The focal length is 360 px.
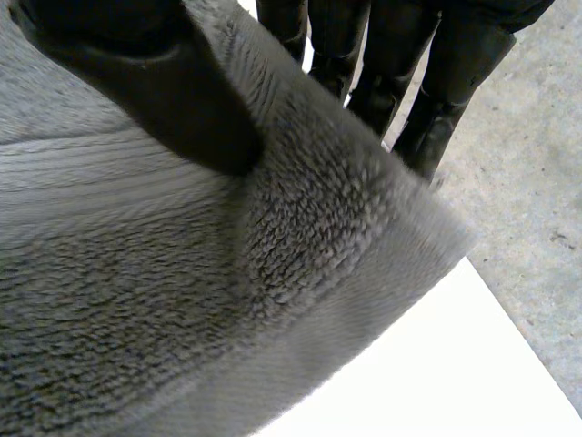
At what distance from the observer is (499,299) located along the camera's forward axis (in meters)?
0.49

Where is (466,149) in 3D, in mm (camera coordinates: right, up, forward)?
(243, 89, 483)

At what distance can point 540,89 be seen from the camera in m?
0.43

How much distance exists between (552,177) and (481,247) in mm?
120

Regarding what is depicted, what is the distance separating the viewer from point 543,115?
42.9 cm

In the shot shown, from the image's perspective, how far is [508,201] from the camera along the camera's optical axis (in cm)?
46.3

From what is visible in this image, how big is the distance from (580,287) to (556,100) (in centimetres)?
22.7

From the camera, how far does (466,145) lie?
0.48 meters

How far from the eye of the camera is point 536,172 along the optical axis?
1.448ft

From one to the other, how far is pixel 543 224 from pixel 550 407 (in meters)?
0.22

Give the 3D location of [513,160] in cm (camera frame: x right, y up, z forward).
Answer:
(28.8, 7.0, 45.4)

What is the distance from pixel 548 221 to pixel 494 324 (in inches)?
5.70

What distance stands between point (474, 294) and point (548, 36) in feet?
1.04

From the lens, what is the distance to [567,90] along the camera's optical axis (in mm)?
412

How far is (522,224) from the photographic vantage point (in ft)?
1.50

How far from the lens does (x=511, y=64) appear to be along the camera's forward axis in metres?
0.44

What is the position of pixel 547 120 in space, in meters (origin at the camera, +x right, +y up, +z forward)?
(0.313, 0.114, 0.427)

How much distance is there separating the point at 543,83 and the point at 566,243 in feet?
0.64
